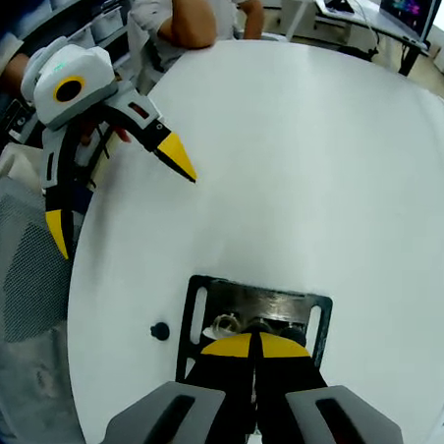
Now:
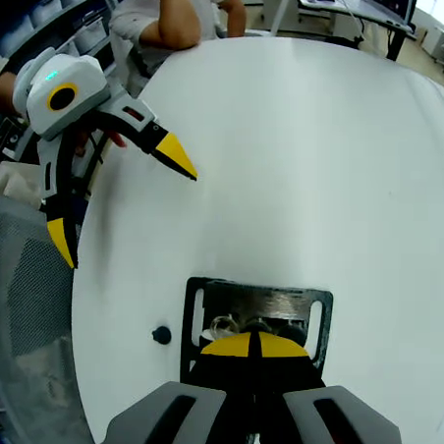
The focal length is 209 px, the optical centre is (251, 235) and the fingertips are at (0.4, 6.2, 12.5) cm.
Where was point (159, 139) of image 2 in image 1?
[161, 139]
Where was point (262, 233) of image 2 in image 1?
[263, 235]
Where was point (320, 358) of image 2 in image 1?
[317, 361]
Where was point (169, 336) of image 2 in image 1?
[167, 332]
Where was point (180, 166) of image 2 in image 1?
[180, 167]
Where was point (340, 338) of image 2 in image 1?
[338, 342]
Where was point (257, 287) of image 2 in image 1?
[260, 288]
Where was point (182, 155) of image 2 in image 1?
[182, 156]
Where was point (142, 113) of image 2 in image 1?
[148, 110]
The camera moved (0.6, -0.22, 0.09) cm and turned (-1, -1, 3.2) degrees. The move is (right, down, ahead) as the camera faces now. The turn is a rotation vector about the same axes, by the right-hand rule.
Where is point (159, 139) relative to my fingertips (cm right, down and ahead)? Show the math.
Match in image 1: (161, 139)
Lens distortion: too large to triangulate
Estimated depth ≈ 15.4 cm
Right of the camera ≈ -7.9 cm
Down from the camera ≈ -8.2 cm
From the fingertips = (right, down, depth) - fingertips = (-7.9, -8.2, 15.4) - (0.4, 6.2, 12.5) = (-8.3, -14.4, 2.9) cm
Between the fingers? no
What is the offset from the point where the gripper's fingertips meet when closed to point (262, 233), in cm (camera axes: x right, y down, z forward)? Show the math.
Match in image 1: (263, 235)
Lens distortion: small
Corrected for the turn = (263, 235) rotated by (1, 1, -3.2) degrees = (267, 231)
Disparity in x = 267 - 262 = 5 px, too small to triangulate
Estimated depth ≈ 19.8 cm
Right of the camera = (x - centre x) × depth / focal length = (262 - 251) × 19.8 / 209 = 1.0 cm
Down from the camera = (y - centre y) × depth / focal length = (233 - 235) × 19.8 / 209 = -0.2 cm
From the fingertips = (right, down, depth) - fingertips = (1.0, -0.2, 19.8) - (0.4, 6.2, 12.5) = (0.6, -6.4, 7.3) cm
Between the fingers? no
